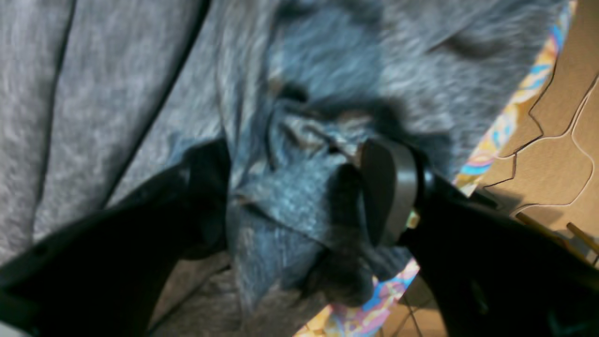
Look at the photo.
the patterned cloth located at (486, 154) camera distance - 0.153 m.
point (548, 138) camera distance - 0.942 m.
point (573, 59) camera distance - 0.832 m.
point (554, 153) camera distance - 0.969 m.
